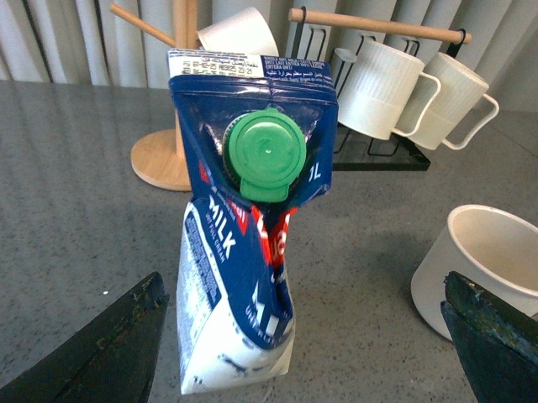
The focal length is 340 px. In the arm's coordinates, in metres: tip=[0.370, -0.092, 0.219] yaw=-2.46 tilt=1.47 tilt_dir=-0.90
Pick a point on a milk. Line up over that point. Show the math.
Milk: pixel (243, 252)
Spot straight below the gripper: (283, 323)
Offset right in the picture ≈ -0.016 m
Offset up in the picture ≈ 0.036 m
Picture right, in the arm's axes = (cos(yaw), sin(yaw)) = (cos(-2.46), sin(-2.46)) = (-0.777, -0.630)
Picture up, in the arm's axes = (-sin(yaw), cos(yaw)) = (0.630, -0.777)
Move = offset right · picture right + offset up · picture up = -0.016 · (-0.777, -0.630) + 0.036 · (0.630, -0.777) = (0.035, -0.018) m
Goal = tip + move = (0.370, -0.092) + (0.035, -0.018) = (0.405, -0.110) m
Length of the move = √(0.035² + (-0.018)²) = 0.039 m
Lined up before moving (within 0.02 m)? 0.039 ≥ 0.02, so no
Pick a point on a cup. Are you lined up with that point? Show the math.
Cup: pixel (479, 269)
Spot straight below the gripper: (283, 323)
Offset right in the picture ≈ 0.148 m
Offset up in the picture ≈ 0.090 m
Picture right, in the arm's axes = (cos(yaw), sin(yaw)) = (cos(-2.46), sin(-2.46)) = (-0.777, -0.630)
Picture up, in the arm's axes = (-sin(yaw), cos(yaw)) = (0.630, -0.777)
Move = offset right · picture right + offset up · picture up = 0.148 · (-0.777, -0.630) + 0.090 · (0.630, -0.777) = (-0.058, -0.163) m
Goal = tip + move = (0.370, -0.092) + (-0.058, -0.163) = (0.312, -0.255) m
Length of the move = √((-0.058)² + (-0.163)²) = 0.173 m
Lined up (within 0.02 m)? 0.173 ≥ 0.02, so no
